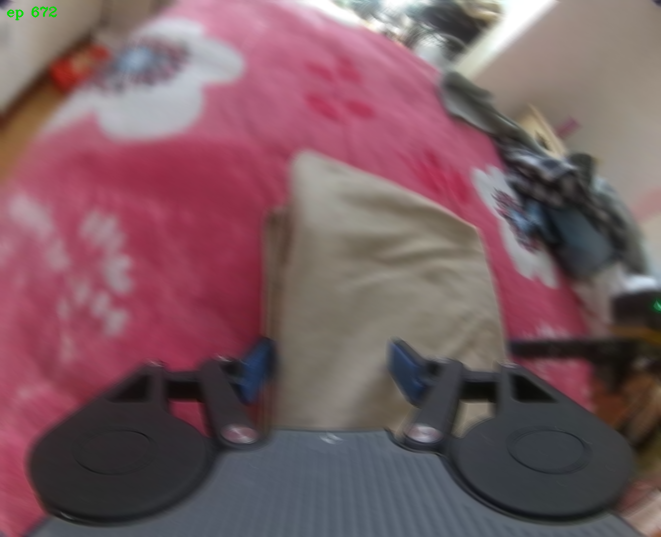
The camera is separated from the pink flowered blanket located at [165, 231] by 170 millimetres.
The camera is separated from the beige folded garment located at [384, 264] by 176 millimetres.
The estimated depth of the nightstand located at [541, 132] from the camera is 1321 millimetres.
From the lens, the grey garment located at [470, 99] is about 579 millimetres away.
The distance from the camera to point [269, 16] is 368 millimetres.
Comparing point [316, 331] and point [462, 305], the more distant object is point [462, 305].
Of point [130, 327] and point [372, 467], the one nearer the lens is point [372, 467].
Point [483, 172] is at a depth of 470 millimetres.
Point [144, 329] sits 141 millimetres from the camera.
